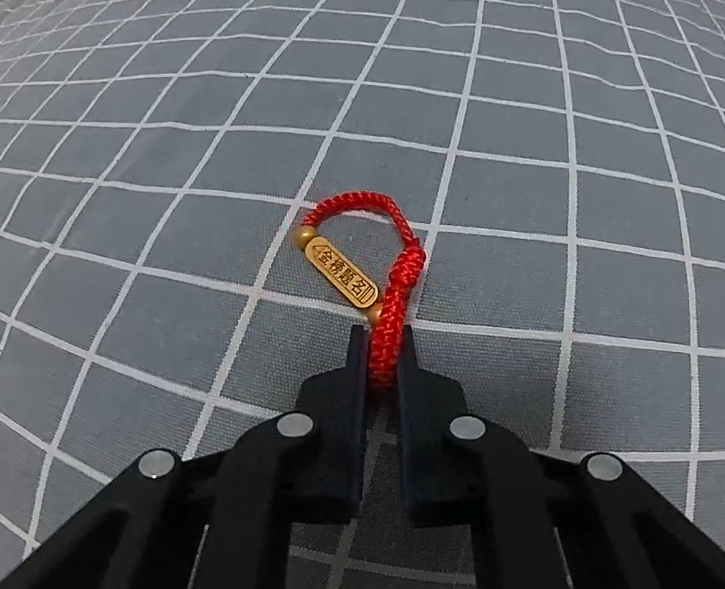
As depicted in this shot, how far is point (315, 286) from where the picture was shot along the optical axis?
14.0 centimetres

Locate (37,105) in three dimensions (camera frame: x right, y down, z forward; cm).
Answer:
(-21.0, -10.9, 20.6)

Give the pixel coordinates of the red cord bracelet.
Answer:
[373,267]

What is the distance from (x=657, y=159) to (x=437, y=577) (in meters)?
0.183

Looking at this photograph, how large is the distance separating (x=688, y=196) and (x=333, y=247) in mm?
150

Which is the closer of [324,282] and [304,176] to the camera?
[324,282]

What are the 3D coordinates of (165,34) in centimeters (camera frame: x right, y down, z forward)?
(-12.9, -16.0, 22.6)

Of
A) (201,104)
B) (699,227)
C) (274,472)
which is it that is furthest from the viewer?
(201,104)

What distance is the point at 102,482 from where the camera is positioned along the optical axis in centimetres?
11.3

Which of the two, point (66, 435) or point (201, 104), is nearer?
point (66, 435)

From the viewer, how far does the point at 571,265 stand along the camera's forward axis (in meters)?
0.138

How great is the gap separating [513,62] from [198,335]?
193mm

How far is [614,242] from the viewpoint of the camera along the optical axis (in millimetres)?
141

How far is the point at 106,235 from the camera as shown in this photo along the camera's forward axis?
0.514ft

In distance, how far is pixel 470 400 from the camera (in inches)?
4.74

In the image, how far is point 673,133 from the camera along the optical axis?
16.5cm

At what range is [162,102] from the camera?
19.2 centimetres

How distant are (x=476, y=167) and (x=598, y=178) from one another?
2.02 inches
